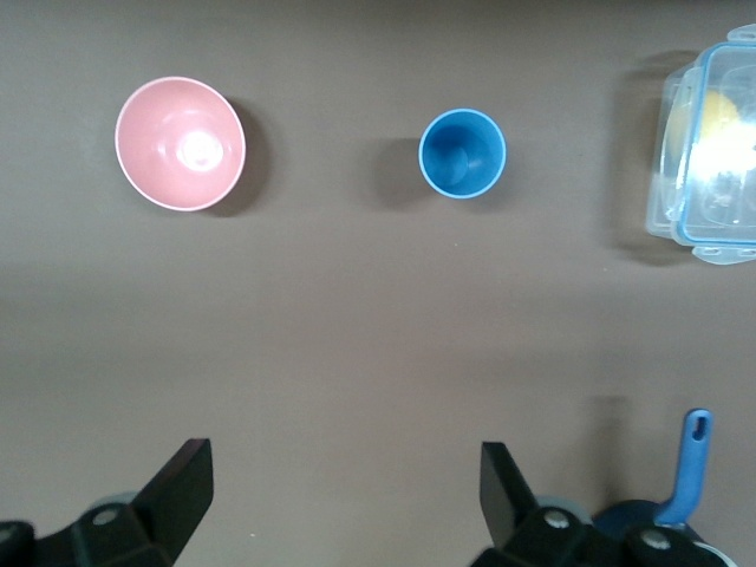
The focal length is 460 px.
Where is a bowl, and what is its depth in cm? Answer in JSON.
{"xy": [180, 135], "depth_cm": 51.6}
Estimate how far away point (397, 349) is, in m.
0.57
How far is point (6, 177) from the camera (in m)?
0.53
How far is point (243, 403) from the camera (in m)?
0.58
